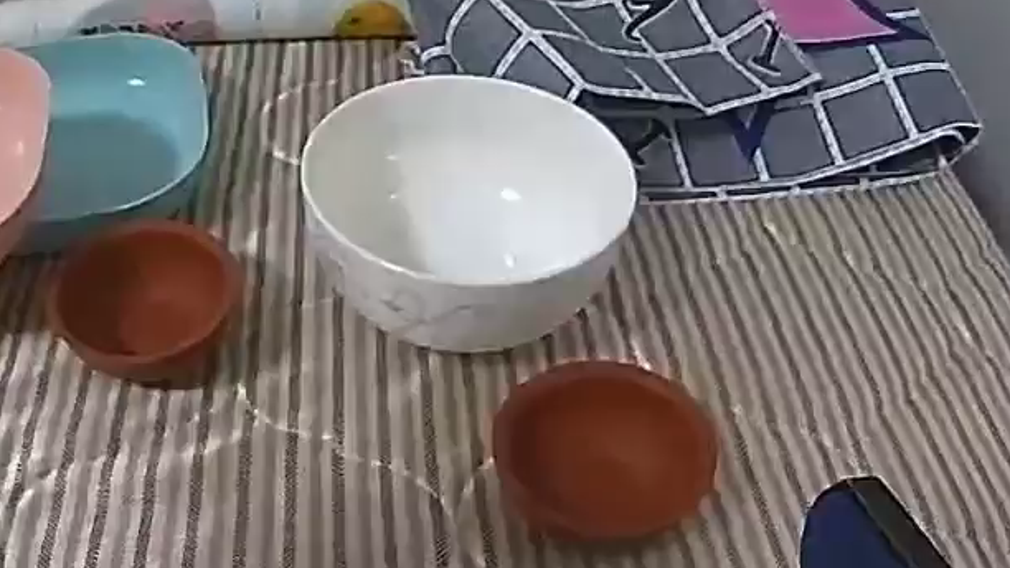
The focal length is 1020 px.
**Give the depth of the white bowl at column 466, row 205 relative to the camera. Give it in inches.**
16.2 inches.

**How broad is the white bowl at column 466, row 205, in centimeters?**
11.9 centimeters.

